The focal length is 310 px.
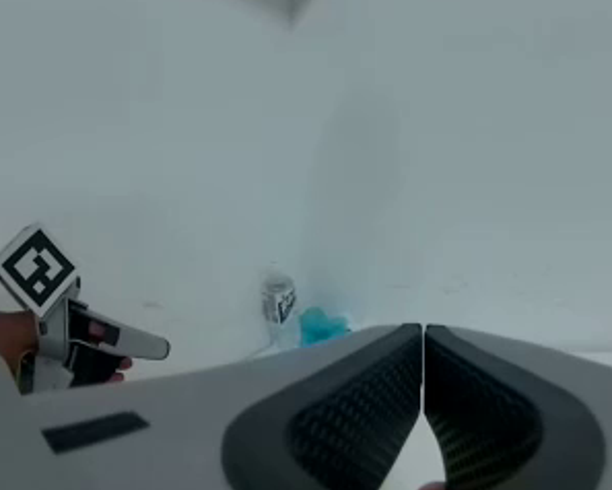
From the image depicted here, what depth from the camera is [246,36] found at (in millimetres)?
653

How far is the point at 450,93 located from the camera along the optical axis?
497 mm

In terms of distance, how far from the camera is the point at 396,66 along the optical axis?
1.837 feet

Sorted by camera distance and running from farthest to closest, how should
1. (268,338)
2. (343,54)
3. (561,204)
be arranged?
(268,338)
(343,54)
(561,204)

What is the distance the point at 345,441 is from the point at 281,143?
2.470 ft

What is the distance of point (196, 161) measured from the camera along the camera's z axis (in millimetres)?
623

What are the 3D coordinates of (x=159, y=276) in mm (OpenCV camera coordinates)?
(-260, 61, 590)

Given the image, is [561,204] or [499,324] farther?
[499,324]

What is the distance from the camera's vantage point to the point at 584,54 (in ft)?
1.024

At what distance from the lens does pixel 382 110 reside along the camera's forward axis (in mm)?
603

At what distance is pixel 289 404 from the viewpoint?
74mm

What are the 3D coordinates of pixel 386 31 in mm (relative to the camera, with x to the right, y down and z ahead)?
(143, -453, 557)

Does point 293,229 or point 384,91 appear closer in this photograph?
point 384,91

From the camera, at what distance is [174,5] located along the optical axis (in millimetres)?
523

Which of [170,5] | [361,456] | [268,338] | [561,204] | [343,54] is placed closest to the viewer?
[361,456]

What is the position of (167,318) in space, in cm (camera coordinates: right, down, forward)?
(-25.1, 13.4, 60.2)

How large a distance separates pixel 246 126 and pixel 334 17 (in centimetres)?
33.8

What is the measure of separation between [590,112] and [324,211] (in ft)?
1.994

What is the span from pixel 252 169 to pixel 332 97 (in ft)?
0.808

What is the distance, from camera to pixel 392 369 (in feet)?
0.310

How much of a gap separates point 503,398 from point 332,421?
0.139 feet

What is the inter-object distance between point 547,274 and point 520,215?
12.5cm

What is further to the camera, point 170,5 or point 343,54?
point 343,54
